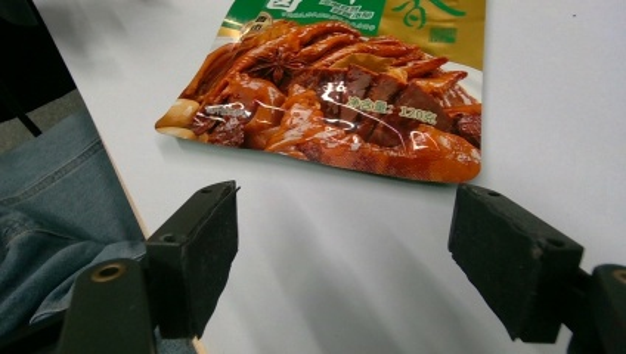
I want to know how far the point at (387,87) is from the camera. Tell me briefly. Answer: The estimated depth of the point at (387,87) from the camera is 6.5 in.
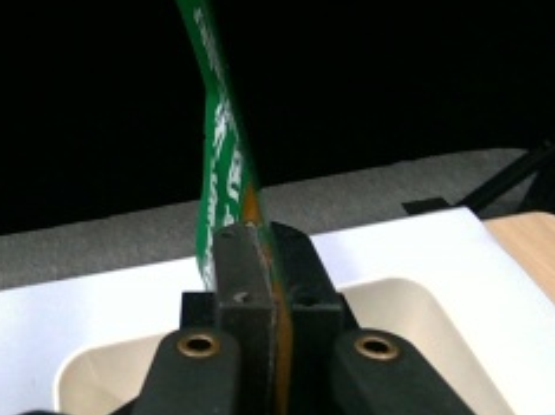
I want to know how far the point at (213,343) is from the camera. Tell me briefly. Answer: The estimated depth of the point at (213,343) from the camera is 2.7 in.
